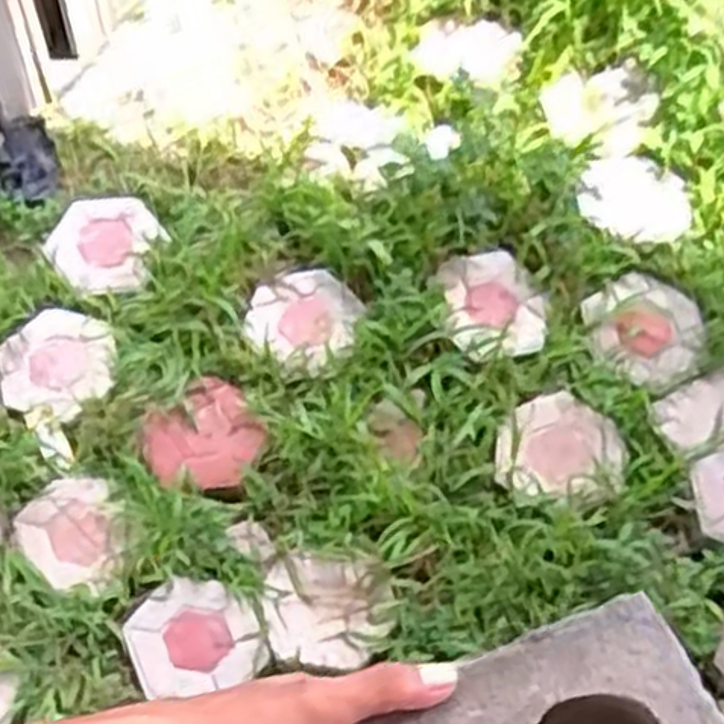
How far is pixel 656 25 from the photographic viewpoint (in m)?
2.036

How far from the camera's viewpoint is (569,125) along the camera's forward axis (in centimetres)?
193.0

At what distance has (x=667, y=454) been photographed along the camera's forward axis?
1.596 m

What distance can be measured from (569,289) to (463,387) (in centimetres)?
27.3

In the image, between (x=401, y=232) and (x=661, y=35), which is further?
(x=661, y=35)

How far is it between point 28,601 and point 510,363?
0.842m

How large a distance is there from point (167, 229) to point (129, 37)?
51.1 cm

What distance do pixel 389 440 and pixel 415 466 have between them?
6.2 centimetres

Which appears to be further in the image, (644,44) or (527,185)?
(644,44)

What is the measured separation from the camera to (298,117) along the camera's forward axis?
2.003 meters

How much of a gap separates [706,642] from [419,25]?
4.162 ft

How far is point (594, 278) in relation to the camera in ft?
5.842

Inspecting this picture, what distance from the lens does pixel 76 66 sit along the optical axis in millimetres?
2041

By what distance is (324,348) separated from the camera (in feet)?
5.509

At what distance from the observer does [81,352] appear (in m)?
1.674

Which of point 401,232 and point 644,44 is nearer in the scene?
point 401,232

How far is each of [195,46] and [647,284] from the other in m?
0.973

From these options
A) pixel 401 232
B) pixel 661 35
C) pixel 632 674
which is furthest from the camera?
pixel 661 35

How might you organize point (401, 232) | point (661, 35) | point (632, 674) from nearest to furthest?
point (632, 674) → point (401, 232) → point (661, 35)

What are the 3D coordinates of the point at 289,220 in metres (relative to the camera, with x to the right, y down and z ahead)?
(-0.130, -0.230, 1.815)

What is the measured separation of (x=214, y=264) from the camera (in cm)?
173.4

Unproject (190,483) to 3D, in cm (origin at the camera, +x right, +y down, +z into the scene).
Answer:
(-26.6, 18.8, 155.1)

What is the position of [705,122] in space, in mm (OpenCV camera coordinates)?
(568, -383, 1921)
